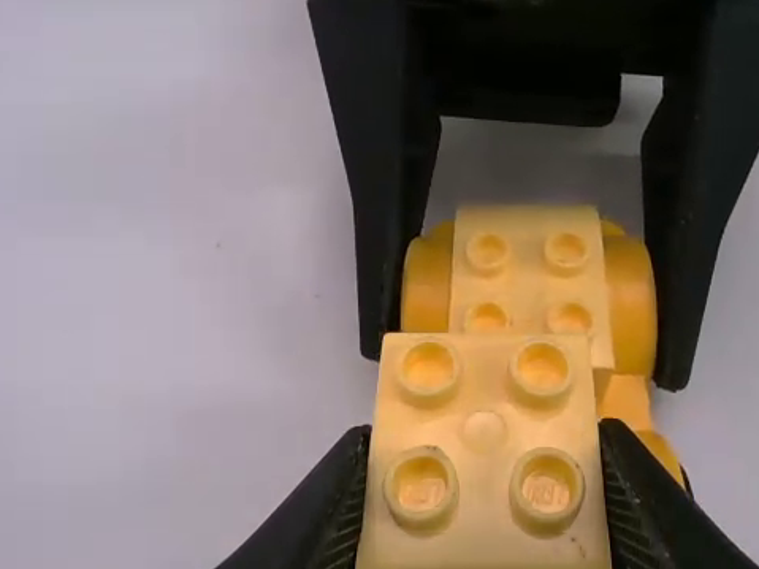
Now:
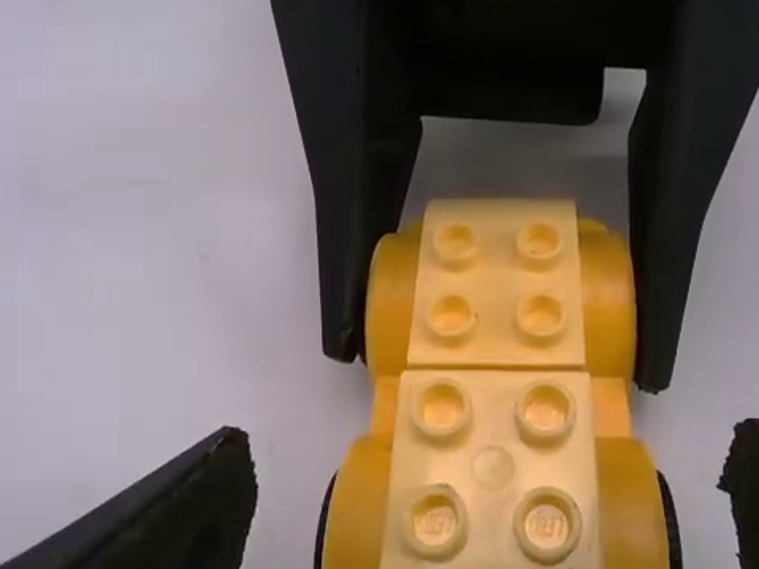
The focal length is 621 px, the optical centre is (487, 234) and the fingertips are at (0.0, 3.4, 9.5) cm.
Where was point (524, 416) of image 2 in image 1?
[519, 375]
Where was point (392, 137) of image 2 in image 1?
[420, 143]
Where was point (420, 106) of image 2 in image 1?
[441, 108]
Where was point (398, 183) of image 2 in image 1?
[421, 184]
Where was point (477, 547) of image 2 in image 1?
[468, 513]
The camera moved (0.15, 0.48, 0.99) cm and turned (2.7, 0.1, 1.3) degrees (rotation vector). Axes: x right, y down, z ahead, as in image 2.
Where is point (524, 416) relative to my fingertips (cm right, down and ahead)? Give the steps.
Match in image 1: (519, 375)
Lens distortion: too large to triangulate
Estimated depth ≈ 9.8 cm
Right of the camera = (x − centre x) × depth ÷ focal length = (524 − 487) × 9.8 ÷ 621 = 0.6 cm
Down from the camera = (y − centre y) × depth ÷ focal length = (416 − 234) × 9.8 ÷ 621 = 2.9 cm
From the fingertips = (right, down, depth) − fingertips = (0.6, 2.9, 9.8) − (0.0, 3.4, 9.5) = (0.6, -0.5, 0.3) cm
Would the fingertips close on that exact spot? maybe
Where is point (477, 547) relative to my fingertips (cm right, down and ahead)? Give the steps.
Match in image 1: (468, 513)
Lens distortion: small
Corrected for the turn = (468, 513) rotated by (-2.7, -0.1, -1.3) degrees = (473, 549)
Shift in x = 473 − 477 = -4 px, too small to triangulate
Estimated depth ≈ 8.9 cm
Right of the camera = (x − centre x) × depth ÷ focal length = (477 − 487) × 8.9 ÷ 621 = -0.1 cm
Down from the camera = (y − centre y) × depth ÷ focal length = (547 − 234) × 8.9 ÷ 621 = 4.5 cm
From the fingertips = (right, down, depth) − fingertips = (-0.1, 4.5, 8.9) − (0.0, 3.4, 9.5) = (-0.1, 1.1, -0.6) cm
Would the fingertips close on that exact spot? yes
